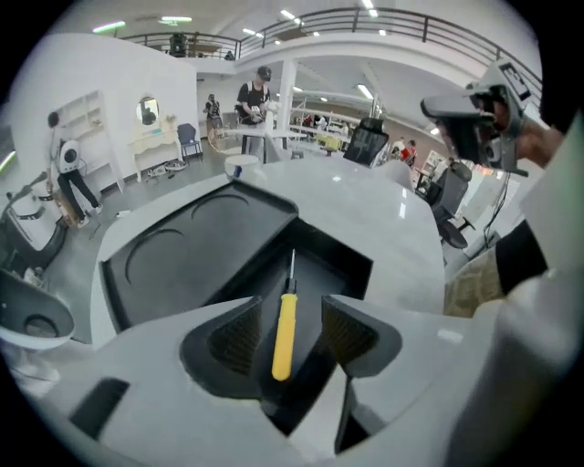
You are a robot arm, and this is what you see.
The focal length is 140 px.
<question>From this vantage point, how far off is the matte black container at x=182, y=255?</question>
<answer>about 123 mm</answer>
